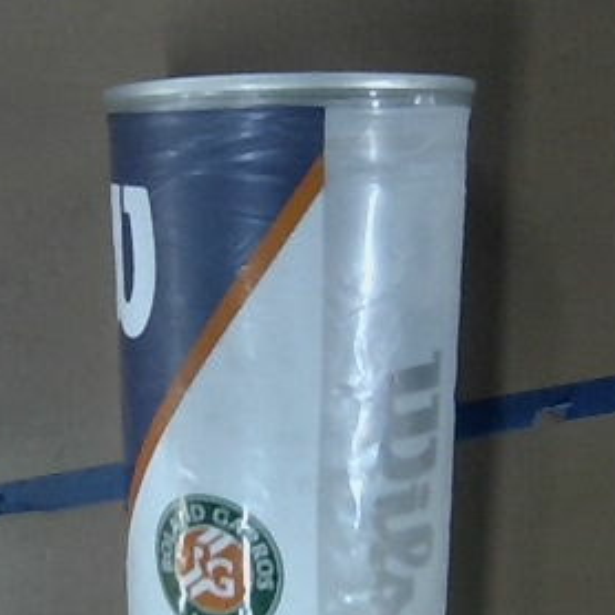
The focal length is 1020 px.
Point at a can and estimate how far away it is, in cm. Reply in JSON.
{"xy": [288, 206], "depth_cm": 18.7}
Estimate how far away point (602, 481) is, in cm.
27.8
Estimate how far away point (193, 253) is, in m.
0.192
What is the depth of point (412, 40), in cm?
24.8
